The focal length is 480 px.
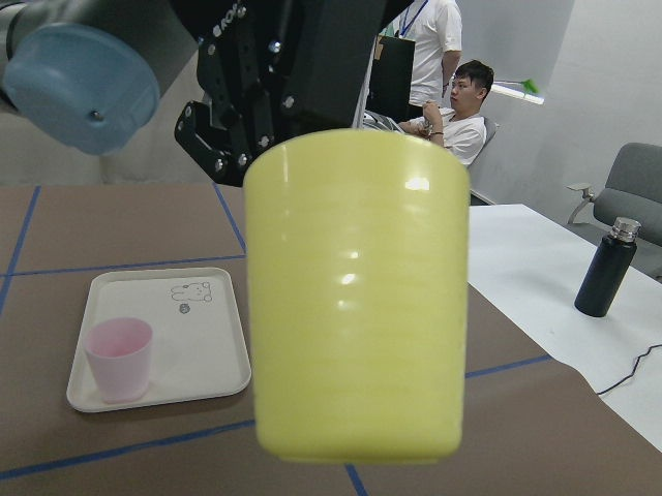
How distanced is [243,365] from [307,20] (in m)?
0.546

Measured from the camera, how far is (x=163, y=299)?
77.7 centimetres

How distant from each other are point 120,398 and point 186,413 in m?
0.081

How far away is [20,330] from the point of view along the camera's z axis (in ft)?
2.209

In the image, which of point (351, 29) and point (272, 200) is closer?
point (272, 200)

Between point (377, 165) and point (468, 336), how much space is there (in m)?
0.700

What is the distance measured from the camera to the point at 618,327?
105.9cm

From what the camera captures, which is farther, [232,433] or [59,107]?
[232,433]

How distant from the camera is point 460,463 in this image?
56.4 cm

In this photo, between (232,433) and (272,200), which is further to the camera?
(232,433)

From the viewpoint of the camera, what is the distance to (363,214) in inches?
5.66

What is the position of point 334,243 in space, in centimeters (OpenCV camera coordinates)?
(0.1, -0.1, 14.3)

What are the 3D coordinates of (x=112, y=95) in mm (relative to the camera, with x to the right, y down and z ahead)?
(-134, -92, 291)

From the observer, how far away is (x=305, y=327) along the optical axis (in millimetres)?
143

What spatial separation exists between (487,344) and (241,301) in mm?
410

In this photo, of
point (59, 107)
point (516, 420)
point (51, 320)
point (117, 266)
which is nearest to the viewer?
point (59, 107)

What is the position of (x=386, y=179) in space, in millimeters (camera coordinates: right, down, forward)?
(17, -21, 146)

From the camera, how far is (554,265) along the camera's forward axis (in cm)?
129.7

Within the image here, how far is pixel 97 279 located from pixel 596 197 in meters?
2.448

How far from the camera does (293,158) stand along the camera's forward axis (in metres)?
0.152

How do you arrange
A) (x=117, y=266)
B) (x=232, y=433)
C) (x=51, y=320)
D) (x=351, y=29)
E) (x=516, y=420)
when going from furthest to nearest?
1. (x=117, y=266)
2. (x=51, y=320)
3. (x=516, y=420)
4. (x=232, y=433)
5. (x=351, y=29)

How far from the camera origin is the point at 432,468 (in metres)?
0.552

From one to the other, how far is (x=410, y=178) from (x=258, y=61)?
0.313 feet
